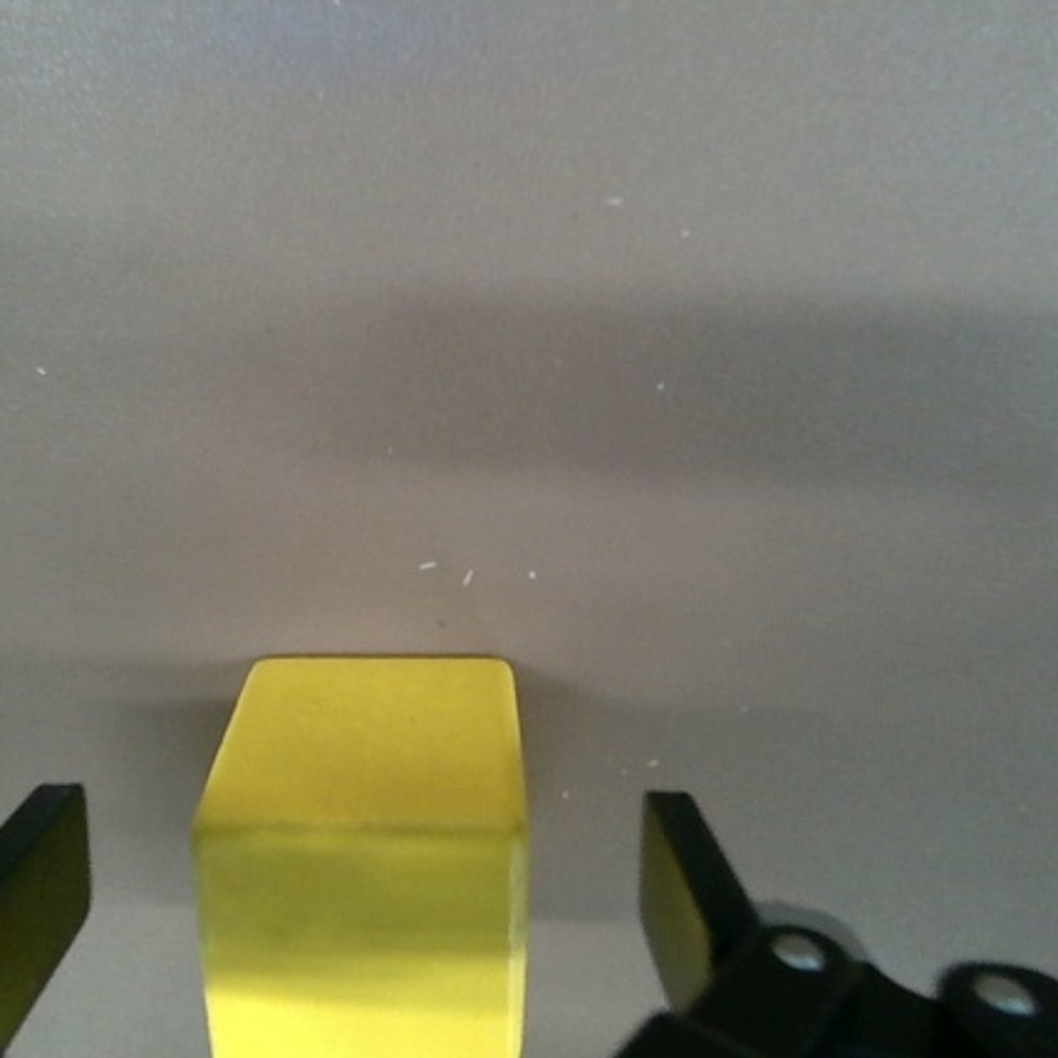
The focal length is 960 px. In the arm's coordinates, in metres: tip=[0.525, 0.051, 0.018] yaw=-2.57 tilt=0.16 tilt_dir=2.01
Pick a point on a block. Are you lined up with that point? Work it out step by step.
Block: pixel (362, 828)
Where the gripper would land: (374, 816)
Gap right in the image ≈ 0.000 m
Gap up in the image ≈ 0.015 m
Image right, in the arm's axes = (cos(yaw), sin(yaw)) = (cos(-2.57), sin(-2.57)) = (-0.841, -0.541)
Image up, in the arm's axes = (-sin(yaw), cos(yaw)) = (0.541, -0.841)
Move = gap right × image right + gap up × image up = 0.000 × (-0.841, -0.541) + 0.015 × (0.541, -0.841) = (0.008, -0.013) m
New position = tip + move = (0.525, 0.051) + (0.008, -0.013) = (0.533, 0.038) m
Distance to move = √(0.008² + (-0.013)²) = 0.015 m
Lined up (within 0.02 m)? 0.015 < 0.02, so yes
